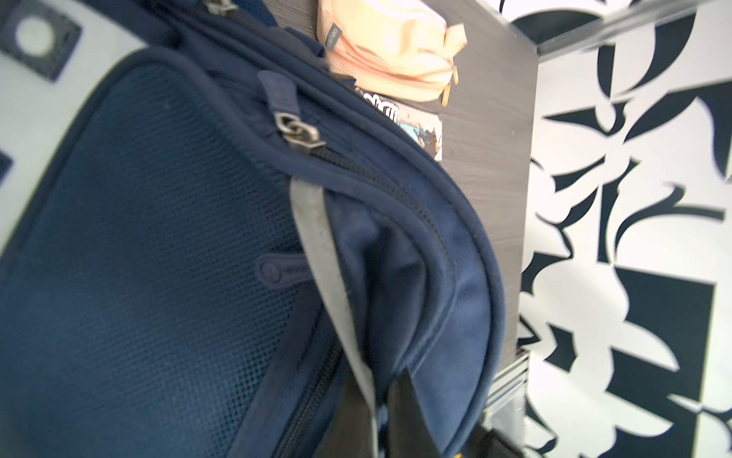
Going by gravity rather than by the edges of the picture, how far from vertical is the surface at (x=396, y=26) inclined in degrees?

67°.

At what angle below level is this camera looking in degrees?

55°.

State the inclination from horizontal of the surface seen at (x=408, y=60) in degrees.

15°.

